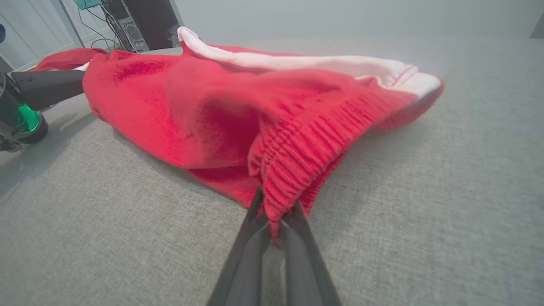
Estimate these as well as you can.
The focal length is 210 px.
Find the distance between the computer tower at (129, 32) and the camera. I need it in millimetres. 1011 mm
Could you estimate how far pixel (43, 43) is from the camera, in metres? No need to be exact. 1.33 m
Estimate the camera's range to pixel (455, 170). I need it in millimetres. 104 mm
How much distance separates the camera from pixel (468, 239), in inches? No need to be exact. 3 in
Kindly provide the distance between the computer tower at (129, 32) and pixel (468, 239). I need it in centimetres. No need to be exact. 136 cm
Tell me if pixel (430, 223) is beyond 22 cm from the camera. no
